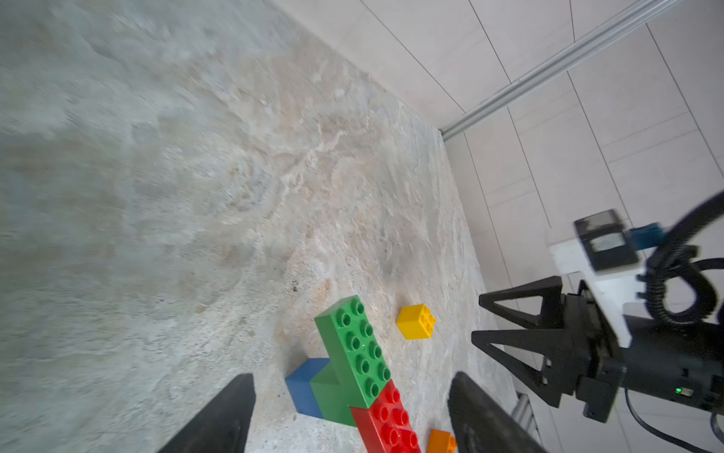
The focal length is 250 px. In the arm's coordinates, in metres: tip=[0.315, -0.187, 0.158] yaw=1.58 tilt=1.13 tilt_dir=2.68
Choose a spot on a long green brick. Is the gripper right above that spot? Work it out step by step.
Long green brick: at (358, 344)
Going straight down, the gripper lands at: (218, 378)
Gap right in the picture: about 0.052 m
Gap up in the picture: about 0.019 m
Picture right, in the arm's axes = (cos(yaw), sin(yaw)) = (cos(1.58), sin(1.58)) = (-0.009, 1.000)
Picture up, in the arm's axes = (-sin(yaw), cos(yaw)) = (-1.000, -0.009)
Move = gap right * picture right + gap up * picture up = 0.052 * (-0.009, 1.000) + 0.019 * (-1.000, -0.009) = (-0.019, 0.052) m
Target = tip + move = (0.315, -0.187) + (-0.019, 0.052) = (0.296, -0.135) m
Distance to move = sqrt((-0.019)^2 + 0.052^2) = 0.055 m
Lined up (within 0.02 m)? 0.055 >= 0.02, so no
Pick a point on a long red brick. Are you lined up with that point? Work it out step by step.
Long red brick: at (387, 424)
Going straight down, the gripper lands at: (218, 378)
Gap right in the picture: about 0.083 m
Gap up in the picture: about -0.025 m
Picture right, in the arm's axes = (cos(yaw), sin(yaw)) = (cos(1.58), sin(1.58)) = (-0.009, 1.000)
Picture up, in the arm's axes = (-sin(yaw), cos(yaw)) = (-1.000, -0.009)
Move = gap right * picture right + gap up * picture up = 0.083 * (-0.009, 1.000) + (-0.025) * (-1.000, -0.009) = (0.024, 0.083) m
Target = tip + move = (0.315, -0.187) + (0.024, 0.083) = (0.339, -0.104) m
Distance to move = sqrt(0.024^2 + 0.083^2) = 0.086 m
Lined up (within 0.02 m)? 0.086 >= 0.02, so no
